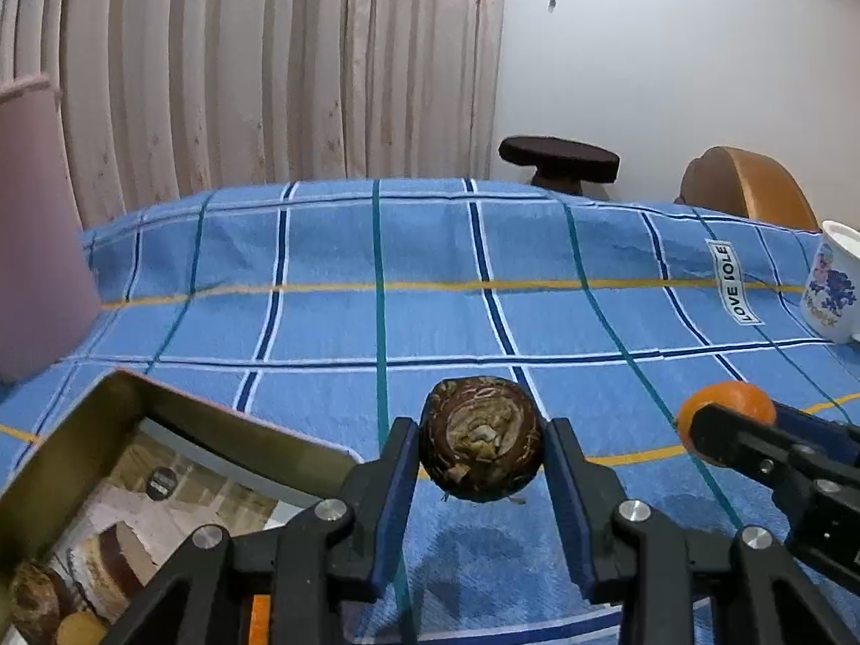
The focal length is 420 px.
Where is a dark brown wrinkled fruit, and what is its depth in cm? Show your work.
Position in the image: (479, 426)
Opposite edges: (481, 376), (481, 501)
Span in pixels = 501 - 376 = 125 px
Physical span ≈ 3.7 cm
Depth = focal length * physical span / span in pixels = 420 * 3.7 / 125 = 12.4 cm
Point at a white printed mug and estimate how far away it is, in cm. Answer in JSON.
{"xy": [837, 286], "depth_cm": 28.5}
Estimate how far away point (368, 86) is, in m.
1.296
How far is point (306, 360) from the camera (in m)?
0.235
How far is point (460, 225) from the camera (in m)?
0.321
